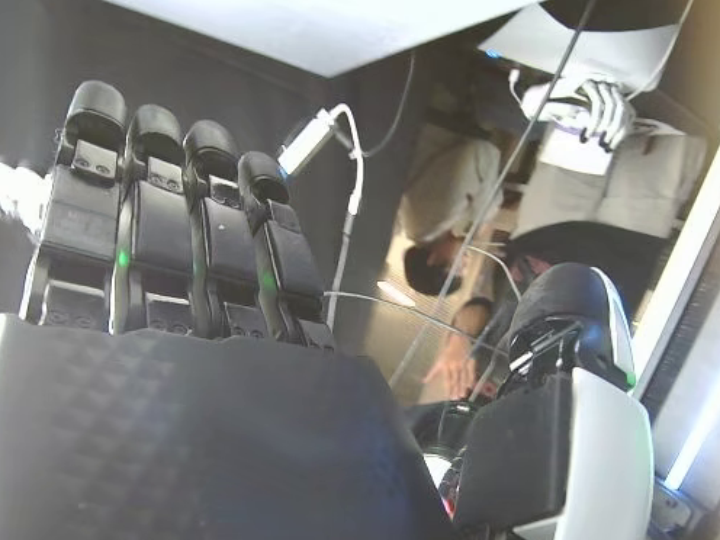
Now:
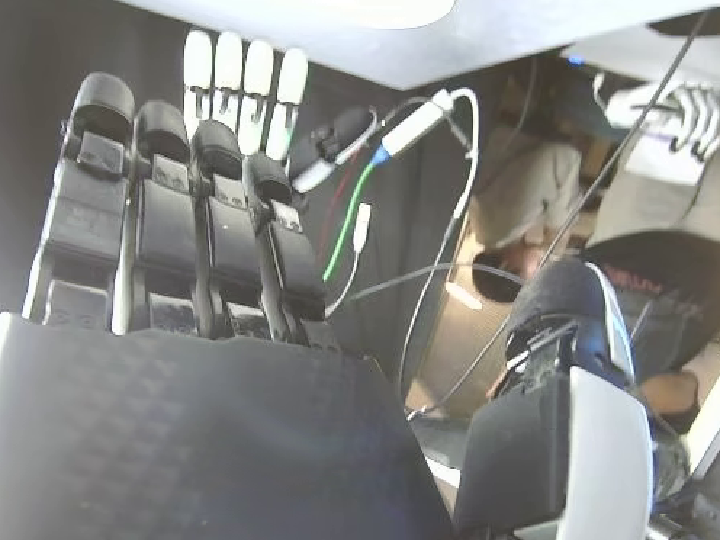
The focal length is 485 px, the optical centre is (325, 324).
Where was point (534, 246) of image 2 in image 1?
[460, 239]
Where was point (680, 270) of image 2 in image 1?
[593, 258]
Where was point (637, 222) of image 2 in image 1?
[554, 214]
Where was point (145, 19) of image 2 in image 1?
out of view
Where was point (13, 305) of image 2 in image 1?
out of view
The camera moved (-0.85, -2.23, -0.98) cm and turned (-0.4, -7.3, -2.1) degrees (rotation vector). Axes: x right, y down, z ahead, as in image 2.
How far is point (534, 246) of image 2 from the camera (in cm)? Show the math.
In image 1: (460, 239)
Lens distortion: small
With the camera's turn undone = (460, 239) rotated by (0.4, 7.3, 2.1) degrees = (533, 238)
Parallax in y = 238 - 246 = -8 px, too small to triangulate
Estimated depth ~ 153.5 cm
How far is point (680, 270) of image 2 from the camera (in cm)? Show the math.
In image 1: (593, 258)
Lens distortion: small
With the camera's turn undone = (593, 258) rotated by (0.4, 7.3, 2.1) degrees = (683, 261)
Parallax in y = 261 - 270 = -9 px, too small to triangulate
Estimated depth ~ 125.3 cm
